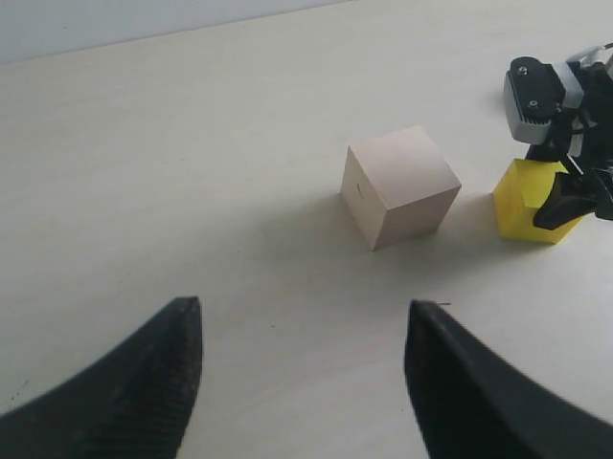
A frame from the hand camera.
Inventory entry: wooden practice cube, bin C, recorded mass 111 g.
Input: Give the 3D distance separating the point at (x=157, y=329) and the point at (x=159, y=26). (in m) Reply in plain English.
Output: The Euclidean distance from the point at (x=157, y=329) to the point at (x=159, y=26) measures 0.633 m.
Input: Is the bright yellow cube at (x=519, y=203) nearer to the camera than the point at (x=339, y=424), or the other way round? Reply in plain English.
Output: Out of the point at (x=339, y=424) and the bright yellow cube at (x=519, y=203), closest to the camera is the point at (x=339, y=424).
Input: From the camera's point of view, which is nearer: the point at (x=157, y=329) or the large pale wooden cube at (x=399, y=186)? Reply in plain English.
Output: Between the point at (x=157, y=329) and the large pale wooden cube at (x=399, y=186), the lens is nearest to the point at (x=157, y=329).
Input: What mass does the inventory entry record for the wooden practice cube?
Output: The recorded mass is 111 g.
Input: Taking depth into account, what's the distance between the bright yellow cube at (x=519, y=203) and the large pale wooden cube at (x=399, y=186) (m)? Reply in plain English.
Output: The estimated distance from the large pale wooden cube at (x=399, y=186) to the bright yellow cube at (x=519, y=203) is 0.124 m.
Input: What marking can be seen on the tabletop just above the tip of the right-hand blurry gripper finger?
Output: There is a short, thin dark line on the tabletop.
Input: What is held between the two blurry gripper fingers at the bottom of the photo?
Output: Nothing is held between them.
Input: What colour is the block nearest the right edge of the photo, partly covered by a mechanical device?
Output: The block is yellow.
